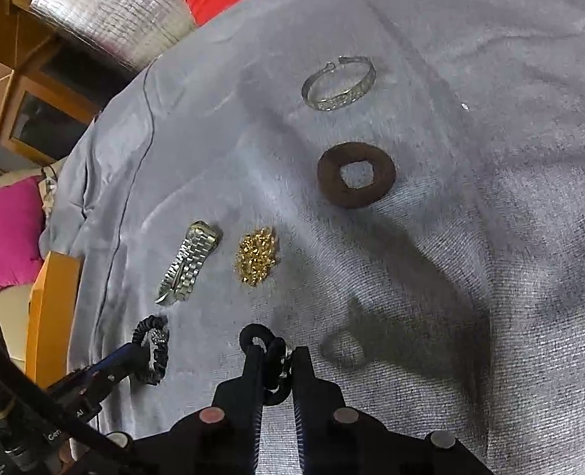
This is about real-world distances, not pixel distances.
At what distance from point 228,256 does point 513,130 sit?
0.197 metres

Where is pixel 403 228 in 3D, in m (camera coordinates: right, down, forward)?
(0.053, -0.005, 0.143)

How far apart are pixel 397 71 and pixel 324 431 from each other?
0.716 ft

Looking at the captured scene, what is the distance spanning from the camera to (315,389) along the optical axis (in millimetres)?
88

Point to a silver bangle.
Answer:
[339,82]

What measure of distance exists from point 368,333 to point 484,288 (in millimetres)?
55

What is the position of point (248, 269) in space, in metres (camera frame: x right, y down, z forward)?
(-0.027, 0.020, 0.194)

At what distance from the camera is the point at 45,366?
0.320 metres

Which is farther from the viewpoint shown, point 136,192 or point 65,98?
point 65,98

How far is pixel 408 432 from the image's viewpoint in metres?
0.103

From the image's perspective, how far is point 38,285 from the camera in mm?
485

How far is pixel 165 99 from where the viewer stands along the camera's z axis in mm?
527

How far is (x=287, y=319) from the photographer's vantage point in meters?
0.163

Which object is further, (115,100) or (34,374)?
(115,100)

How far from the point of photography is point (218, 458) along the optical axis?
0.202ft

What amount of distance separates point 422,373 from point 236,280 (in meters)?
0.131

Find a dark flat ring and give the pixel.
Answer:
[355, 174]

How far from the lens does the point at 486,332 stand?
0.101m

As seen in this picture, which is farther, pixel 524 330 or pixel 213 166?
pixel 213 166
